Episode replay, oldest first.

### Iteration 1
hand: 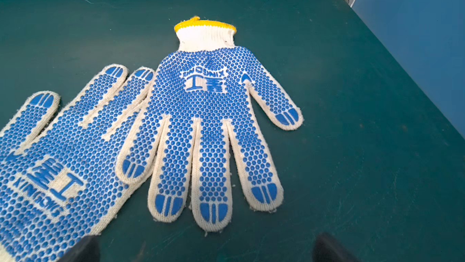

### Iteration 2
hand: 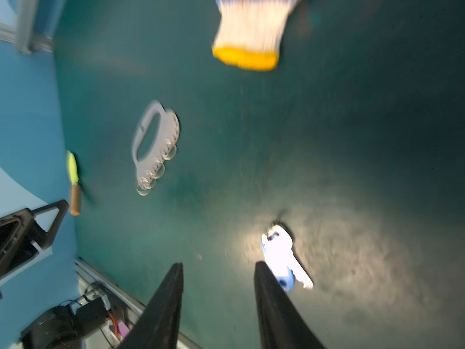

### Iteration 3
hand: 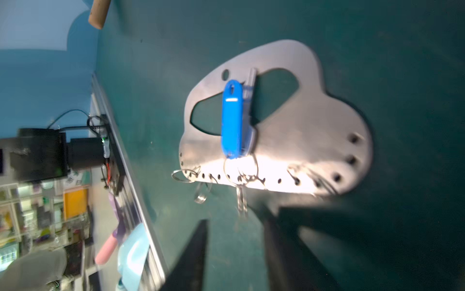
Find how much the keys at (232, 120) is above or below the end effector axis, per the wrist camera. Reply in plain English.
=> To bring the jaws onto the keys at (232, 120) vertically in the wrist view, the gripper should travel 4.7 centimeters up.
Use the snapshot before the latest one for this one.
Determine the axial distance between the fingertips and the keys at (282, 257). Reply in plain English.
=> For the fingertips to be even with the keys at (282, 257), the arm must advance 6.1 centimeters.
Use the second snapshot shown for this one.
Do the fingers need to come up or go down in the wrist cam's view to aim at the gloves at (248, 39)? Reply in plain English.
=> In the gripper's camera frame, the direction toward the gloves at (248, 39) is up.
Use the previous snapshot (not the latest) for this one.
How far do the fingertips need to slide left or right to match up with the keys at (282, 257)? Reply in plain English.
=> Lining my fingers up with the keys at (282, 257) takes a sideways move of 6.3 centimeters to the right.
